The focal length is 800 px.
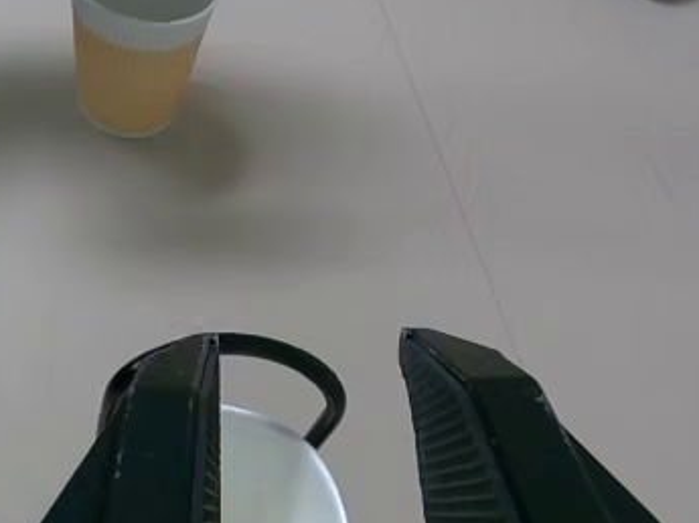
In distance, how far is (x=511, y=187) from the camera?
18.82 inches

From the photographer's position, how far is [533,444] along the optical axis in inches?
2.95

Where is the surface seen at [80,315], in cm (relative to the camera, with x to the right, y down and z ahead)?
(-11.8, 2.4, 33.9)

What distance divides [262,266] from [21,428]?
0.144 metres

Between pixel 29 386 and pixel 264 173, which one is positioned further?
pixel 264 173

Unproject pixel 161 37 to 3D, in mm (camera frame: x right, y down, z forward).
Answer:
(-86, -103, 357)

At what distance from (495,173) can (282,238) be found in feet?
0.470

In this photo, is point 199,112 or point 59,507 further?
point 199,112

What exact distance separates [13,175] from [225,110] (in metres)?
0.128

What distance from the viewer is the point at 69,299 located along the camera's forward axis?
342mm

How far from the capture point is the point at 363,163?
46.0 cm

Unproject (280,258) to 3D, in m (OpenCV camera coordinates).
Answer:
(-0.035, -0.001, 0.402)

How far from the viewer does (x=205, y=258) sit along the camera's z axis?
0.385 metres

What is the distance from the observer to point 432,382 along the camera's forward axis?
0.089 meters

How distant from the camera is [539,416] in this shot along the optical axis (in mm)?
78

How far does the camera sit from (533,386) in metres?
0.082

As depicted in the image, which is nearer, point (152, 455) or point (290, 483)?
point (152, 455)

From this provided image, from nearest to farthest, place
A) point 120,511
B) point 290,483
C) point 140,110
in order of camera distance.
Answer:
point 120,511 → point 290,483 → point 140,110

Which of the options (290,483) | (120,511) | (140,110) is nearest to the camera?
(120,511)

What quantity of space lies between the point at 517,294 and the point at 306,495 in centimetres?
21.8

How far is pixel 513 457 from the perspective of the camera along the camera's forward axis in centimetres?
7.3
